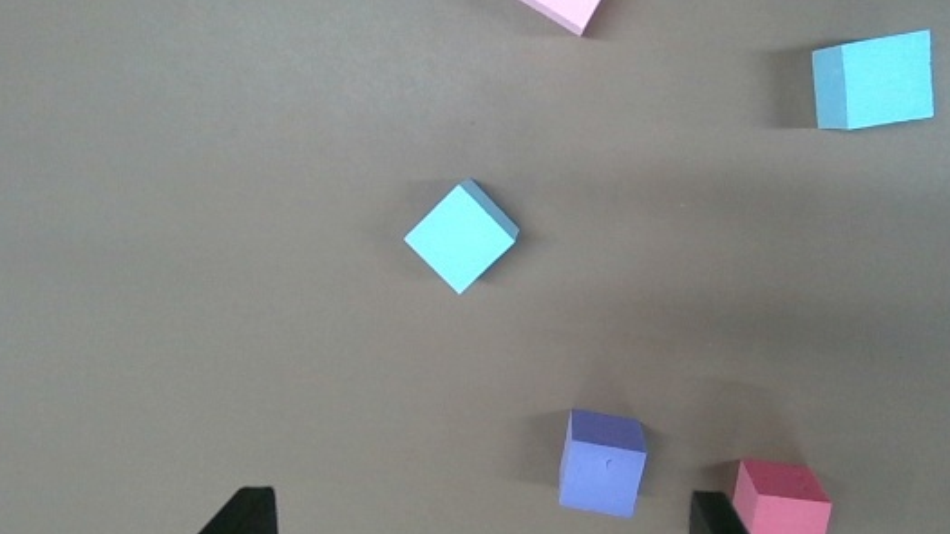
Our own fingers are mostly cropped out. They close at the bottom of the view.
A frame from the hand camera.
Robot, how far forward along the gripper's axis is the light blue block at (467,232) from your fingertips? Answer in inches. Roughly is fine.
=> 14 in from the fingertips.
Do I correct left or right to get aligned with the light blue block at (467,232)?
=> Left for the light blue block at (467,232).
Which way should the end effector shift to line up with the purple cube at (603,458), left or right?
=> Right, as far as I can tell.
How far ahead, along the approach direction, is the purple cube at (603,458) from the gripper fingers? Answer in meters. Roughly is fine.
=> 0.39 m in the pointing direction.
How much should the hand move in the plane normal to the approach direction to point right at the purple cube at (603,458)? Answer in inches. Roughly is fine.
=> Go 3 in right and 5 in down.
